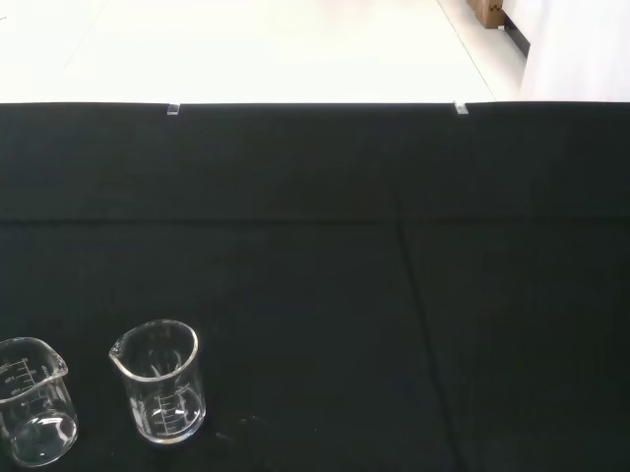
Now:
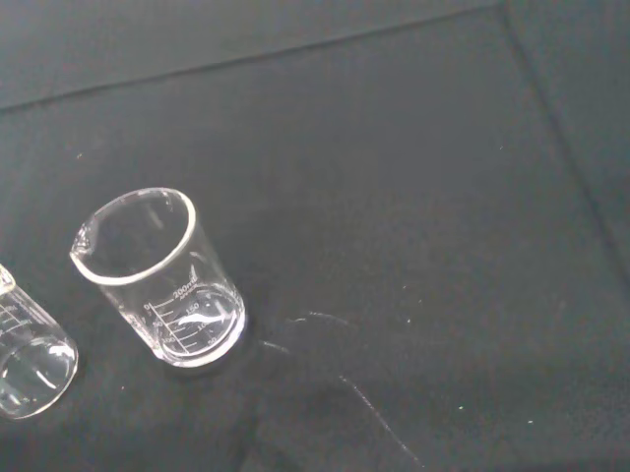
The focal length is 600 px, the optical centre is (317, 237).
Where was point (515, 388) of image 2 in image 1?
out of view
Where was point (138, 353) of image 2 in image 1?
[124, 430]
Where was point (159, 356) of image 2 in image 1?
[144, 434]
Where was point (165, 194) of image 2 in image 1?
[180, 326]
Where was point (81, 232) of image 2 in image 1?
[117, 342]
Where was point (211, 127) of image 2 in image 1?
[188, 268]
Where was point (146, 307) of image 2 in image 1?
[155, 398]
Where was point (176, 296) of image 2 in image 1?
[175, 393]
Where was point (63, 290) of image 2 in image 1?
[67, 376]
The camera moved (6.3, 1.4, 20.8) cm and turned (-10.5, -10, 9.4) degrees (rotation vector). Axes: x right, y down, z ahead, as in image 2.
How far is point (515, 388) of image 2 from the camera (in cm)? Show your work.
Same point in image 1: out of view, so can't triangulate
Depth ≈ 31.9 cm
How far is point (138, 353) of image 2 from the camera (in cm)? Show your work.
Same point in image 1: (124, 430)
Lens distortion: small
Corrected for the turn = (124, 430) rotated by (10.5, 10, -9.4) degrees = (262, 328)
Parallax in x = 262 - 138 = 124 px
Pixels from centre = 262 - 317 = -55 px
Depth = (focal length × move right - pixels from centre × move ahead) / parallax = (600 × 6.3 - (-55) × 20.8) / 124 = (3780 - (-1144)) / 124 = 4924 / 124 = 39.7 cm
